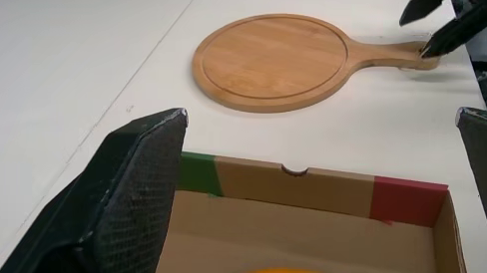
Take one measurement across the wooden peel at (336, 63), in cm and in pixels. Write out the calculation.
True size ~ 27.9 cm
Opposite edges: (193, 63), (437, 63)
Apparent size = 437 - 193 = 244 px
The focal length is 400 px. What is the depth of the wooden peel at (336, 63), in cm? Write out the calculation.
Depth = focal length * true size / apparent size = 400 * 27.9 / 244 = 45.7 cm
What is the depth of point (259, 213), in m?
0.310
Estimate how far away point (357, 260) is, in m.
0.278
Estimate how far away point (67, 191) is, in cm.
6.4
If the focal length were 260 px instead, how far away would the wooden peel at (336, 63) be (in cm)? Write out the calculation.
Depth = focal length * true size / apparent size = 260 * 27.9 / 244 = 29.7 cm
